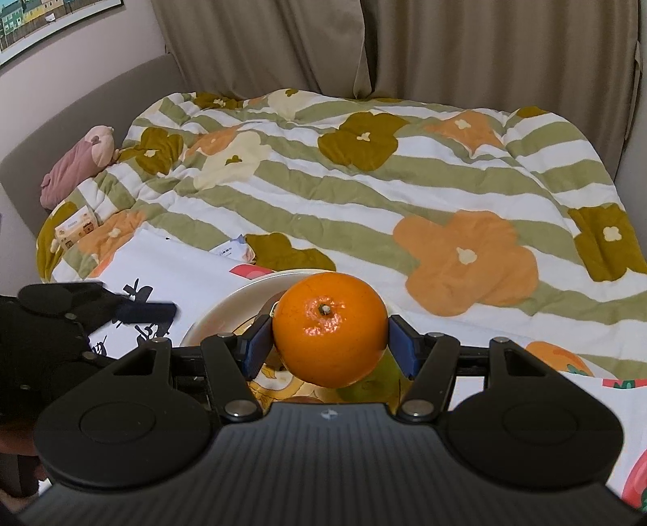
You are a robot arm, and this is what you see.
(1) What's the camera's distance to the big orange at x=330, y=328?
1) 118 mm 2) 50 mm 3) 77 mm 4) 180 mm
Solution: 1) 118 mm
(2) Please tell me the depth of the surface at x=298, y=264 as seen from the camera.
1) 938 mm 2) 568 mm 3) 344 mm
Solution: 2) 568 mm
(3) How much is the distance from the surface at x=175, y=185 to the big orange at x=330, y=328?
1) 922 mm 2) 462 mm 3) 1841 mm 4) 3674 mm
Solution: 1) 922 mm
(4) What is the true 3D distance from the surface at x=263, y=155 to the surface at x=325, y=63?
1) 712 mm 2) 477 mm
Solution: 2) 477 mm
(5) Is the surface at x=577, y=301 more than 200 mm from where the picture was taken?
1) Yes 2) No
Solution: 1) Yes
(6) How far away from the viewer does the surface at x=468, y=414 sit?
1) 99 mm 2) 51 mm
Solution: 2) 51 mm
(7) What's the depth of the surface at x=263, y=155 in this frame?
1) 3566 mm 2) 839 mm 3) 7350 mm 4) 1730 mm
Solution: 2) 839 mm
